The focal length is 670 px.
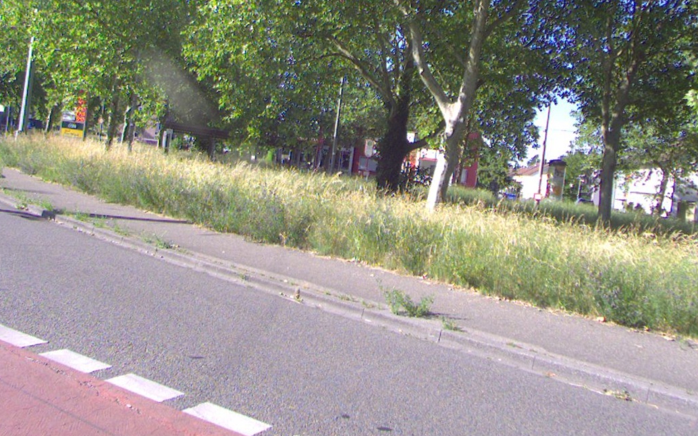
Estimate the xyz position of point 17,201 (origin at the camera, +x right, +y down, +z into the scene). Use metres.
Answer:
(-7.08, -0.34, 13.98)

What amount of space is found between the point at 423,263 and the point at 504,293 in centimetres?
152

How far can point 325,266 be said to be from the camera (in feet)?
33.2

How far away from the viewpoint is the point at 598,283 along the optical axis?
842cm

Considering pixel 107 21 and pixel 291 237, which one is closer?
pixel 291 237

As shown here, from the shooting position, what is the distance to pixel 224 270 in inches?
360

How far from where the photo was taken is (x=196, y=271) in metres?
9.14

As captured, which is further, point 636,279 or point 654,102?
point 654,102

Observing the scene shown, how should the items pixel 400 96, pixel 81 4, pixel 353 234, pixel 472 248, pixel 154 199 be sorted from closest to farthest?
pixel 472 248 → pixel 353 234 → pixel 154 199 → pixel 81 4 → pixel 400 96

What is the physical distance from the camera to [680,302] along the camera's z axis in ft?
26.4

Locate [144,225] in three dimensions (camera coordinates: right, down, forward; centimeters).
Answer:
(-387, 12, 1248)

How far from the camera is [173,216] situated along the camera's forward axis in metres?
13.9

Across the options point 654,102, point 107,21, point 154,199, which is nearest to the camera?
point 154,199

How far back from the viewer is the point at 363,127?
2453 inches

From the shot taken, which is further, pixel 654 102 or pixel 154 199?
pixel 654 102

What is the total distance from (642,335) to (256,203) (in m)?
7.08

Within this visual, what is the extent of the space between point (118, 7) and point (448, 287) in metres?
19.4

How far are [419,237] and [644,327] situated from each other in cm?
378

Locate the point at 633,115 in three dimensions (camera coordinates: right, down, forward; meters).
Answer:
(15.08, -5.29, 35.70)

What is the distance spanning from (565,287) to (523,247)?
2027mm

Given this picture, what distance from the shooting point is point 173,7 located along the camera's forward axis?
2866 centimetres

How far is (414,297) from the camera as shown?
28.1 feet

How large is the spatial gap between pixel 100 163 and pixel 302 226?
8.63 metres
